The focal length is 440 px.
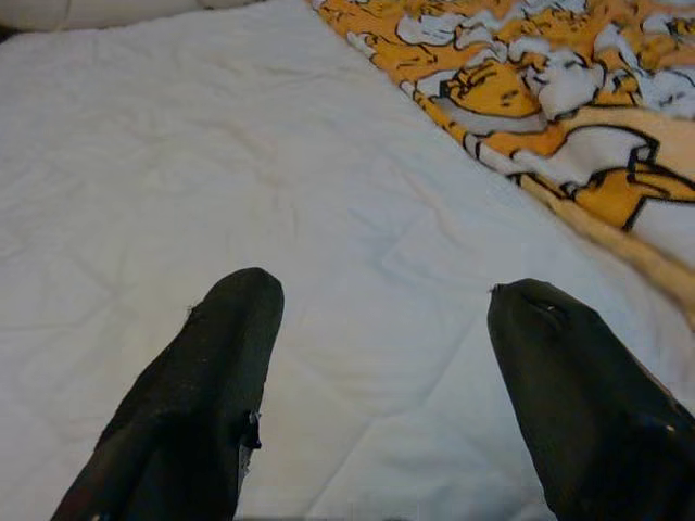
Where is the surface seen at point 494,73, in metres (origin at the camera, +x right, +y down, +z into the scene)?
(0.186, -0.248, 0.579)

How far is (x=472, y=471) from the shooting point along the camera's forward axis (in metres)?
0.274

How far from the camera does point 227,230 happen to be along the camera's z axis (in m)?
0.412

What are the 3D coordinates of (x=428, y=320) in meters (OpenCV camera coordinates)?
(0.056, 0.042, 0.326)

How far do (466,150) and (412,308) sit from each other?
24.0 centimetres

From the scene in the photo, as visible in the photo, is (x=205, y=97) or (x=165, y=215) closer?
(x=165, y=215)

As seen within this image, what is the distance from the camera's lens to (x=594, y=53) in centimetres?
60.2

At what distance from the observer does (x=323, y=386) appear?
29.4 centimetres

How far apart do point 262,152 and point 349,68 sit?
261mm

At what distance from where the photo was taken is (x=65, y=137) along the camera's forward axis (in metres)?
0.582

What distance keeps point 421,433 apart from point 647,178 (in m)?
0.264

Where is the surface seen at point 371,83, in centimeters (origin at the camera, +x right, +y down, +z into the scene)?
(2.8, -25.9, 63.9)

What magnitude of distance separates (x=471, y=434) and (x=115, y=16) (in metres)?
1.134

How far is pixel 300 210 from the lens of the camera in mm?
428

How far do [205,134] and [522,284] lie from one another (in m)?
0.544

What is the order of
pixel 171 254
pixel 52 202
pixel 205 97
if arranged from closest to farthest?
pixel 171 254 < pixel 52 202 < pixel 205 97

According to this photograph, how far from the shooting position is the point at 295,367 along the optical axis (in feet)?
0.994

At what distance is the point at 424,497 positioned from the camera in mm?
267

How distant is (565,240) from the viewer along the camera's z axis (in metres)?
0.377

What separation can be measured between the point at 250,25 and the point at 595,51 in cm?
64.3

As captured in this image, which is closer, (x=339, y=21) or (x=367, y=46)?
(x=367, y=46)

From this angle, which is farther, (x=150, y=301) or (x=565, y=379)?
(x=150, y=301)

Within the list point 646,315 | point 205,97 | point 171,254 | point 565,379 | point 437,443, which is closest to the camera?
point 565,379
